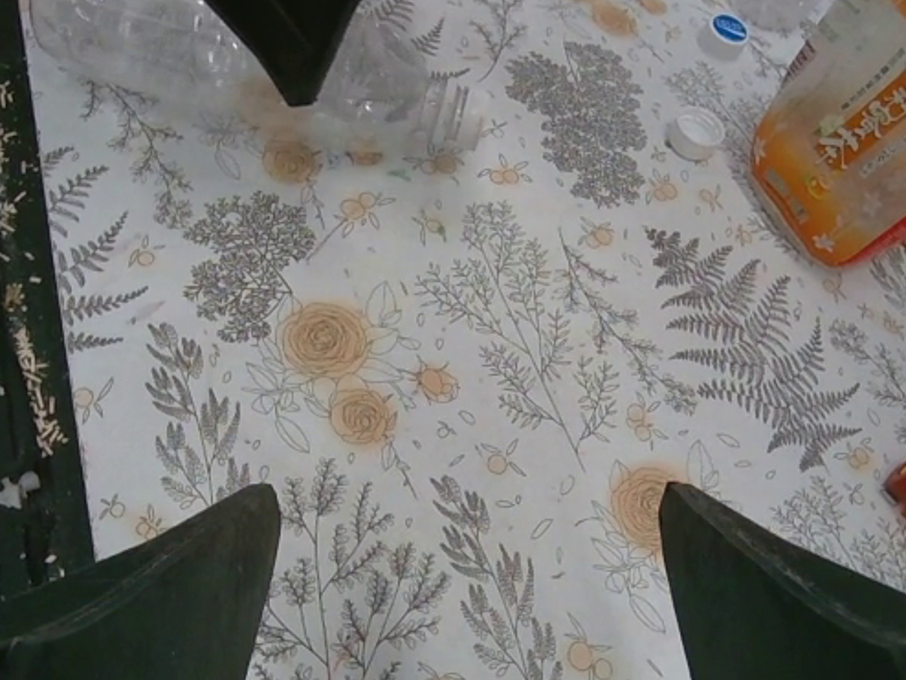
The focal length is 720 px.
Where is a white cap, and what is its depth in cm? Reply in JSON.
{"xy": [697, 131], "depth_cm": 43.7}
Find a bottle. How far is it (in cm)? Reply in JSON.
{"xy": [121, 24], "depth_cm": 38.4}
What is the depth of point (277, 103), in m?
0.384
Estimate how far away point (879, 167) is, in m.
0.366
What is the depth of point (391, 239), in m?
0.364
